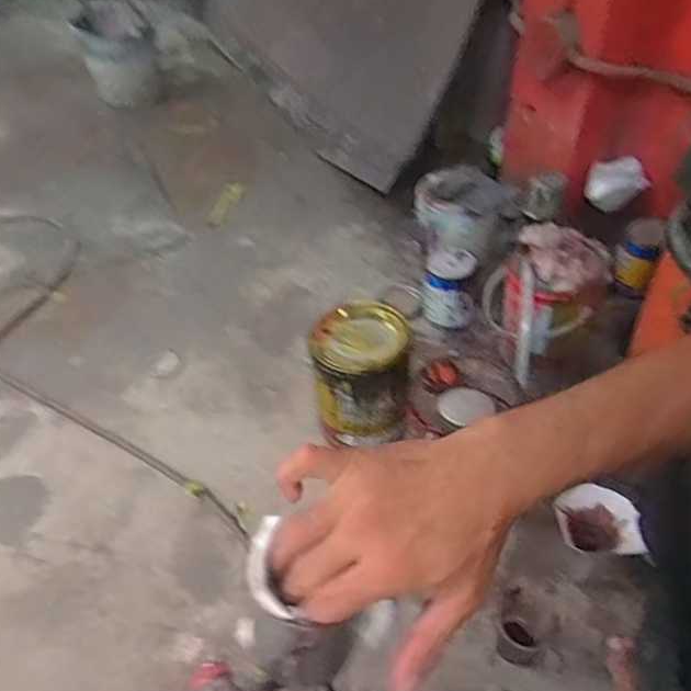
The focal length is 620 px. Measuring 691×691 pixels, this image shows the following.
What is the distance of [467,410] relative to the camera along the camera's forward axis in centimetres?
83.2

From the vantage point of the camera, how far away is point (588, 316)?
1.035 meters

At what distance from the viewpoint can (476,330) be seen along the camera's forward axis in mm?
1228

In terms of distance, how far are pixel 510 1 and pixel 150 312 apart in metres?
1.111

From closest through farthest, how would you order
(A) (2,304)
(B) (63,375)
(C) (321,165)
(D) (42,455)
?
(D) (42,455) < (B) (63,375) < (A) (2,304) < (C) (321,165)

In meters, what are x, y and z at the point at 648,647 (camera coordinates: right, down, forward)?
(0.361, 0.360, 0.715)

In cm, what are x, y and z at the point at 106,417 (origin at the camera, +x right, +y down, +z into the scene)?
(-44.0, 13.3, 114.6)

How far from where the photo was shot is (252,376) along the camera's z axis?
1166 mm

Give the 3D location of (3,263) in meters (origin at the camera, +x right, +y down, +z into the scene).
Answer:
(-0.809, -0.192, 1.490)

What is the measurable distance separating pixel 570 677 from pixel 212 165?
1.623 metres

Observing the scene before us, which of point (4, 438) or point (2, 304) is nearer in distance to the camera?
point (4, 438)

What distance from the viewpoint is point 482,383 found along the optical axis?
35.33 inches

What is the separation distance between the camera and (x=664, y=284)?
1.251 metres

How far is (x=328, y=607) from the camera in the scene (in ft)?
1.154

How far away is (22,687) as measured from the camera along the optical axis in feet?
2.660

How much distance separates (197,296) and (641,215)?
0.968m

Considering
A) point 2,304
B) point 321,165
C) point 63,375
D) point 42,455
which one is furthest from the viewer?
point 321,165

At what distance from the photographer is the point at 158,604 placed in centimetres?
88.2

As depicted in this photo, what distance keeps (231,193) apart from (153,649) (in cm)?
114.9

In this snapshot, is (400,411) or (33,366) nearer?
(400,411)

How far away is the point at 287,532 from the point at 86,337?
105.8 centimetres

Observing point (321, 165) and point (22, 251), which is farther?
point (321, 165)

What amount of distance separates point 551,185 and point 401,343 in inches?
23.97
